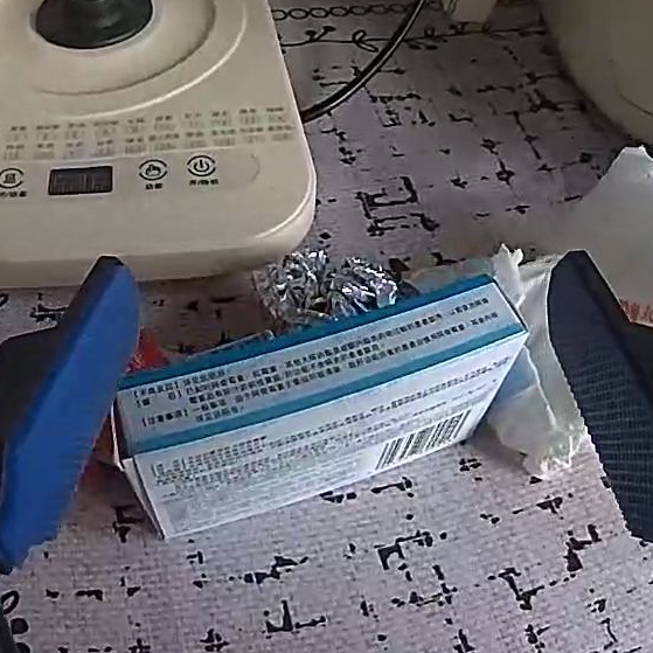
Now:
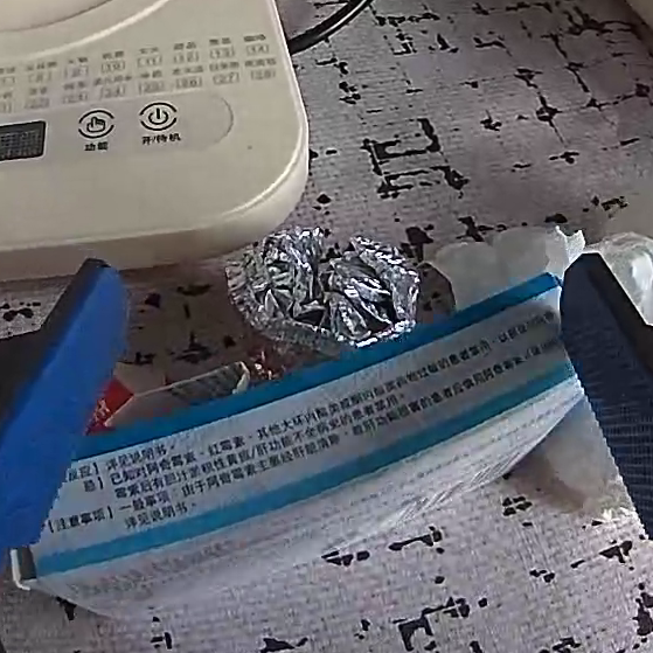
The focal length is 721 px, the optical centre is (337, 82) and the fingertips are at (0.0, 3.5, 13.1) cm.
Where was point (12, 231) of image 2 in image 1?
[86, 249]
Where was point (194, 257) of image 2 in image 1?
[228, 270]
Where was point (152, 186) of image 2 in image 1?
[196, 216]
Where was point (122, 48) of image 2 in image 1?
[171, 113]
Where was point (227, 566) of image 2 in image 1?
[246, 498]
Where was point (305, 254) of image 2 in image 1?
[313, 267]
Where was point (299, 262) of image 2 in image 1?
[308, 272]
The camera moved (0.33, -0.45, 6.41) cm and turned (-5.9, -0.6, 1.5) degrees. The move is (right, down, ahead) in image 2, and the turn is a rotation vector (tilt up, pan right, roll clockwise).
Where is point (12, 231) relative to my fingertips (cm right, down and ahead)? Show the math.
In image 1: (86, 249)
Lens distortion: too large to triangulate
Estimated depth ≈ 16.6 cm
Right of the camera ≈ -8.2 cm
Down from the camera ≈ 3.8 cm
Offset = (right, down, depth) - fingertips = (-8.2, 3.8, 16.6) - (0.0, 3.5, 13.1) = (-8.2, 0.3, 3.5) cm
Is that point where the fingertips would close? no
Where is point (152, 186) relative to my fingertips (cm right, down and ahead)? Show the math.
In image 1: (196, 216)
Lens distortion: small
Without the rotation = (196, 216) rotated by (5.9, 0.6, -1.5) degrees = (208, 144)
Shift in x = 208 - 152 = 56 px
Pixels from centre = 208 - 337 = -129 px
Depth = (focal length * move right - pixels from centre * move ahead) / shift = (721 * 0.33 - (-129) * 6.41) / 56 = (237.93 - (-826.89)) / 56 = 1064.82 / 56 = 19.0 cm
Right of the camera ≈ -5.0 cm
Down from the camera ≈ 2.8 cm
Offset = (right, down, depth) - fingertips = (-5.0, 2.8, 19.0) - (0.0, 3.5, 13.1) = (-5.0, -0.7, 5.9) cm
Is that point where the fingertips would close? no
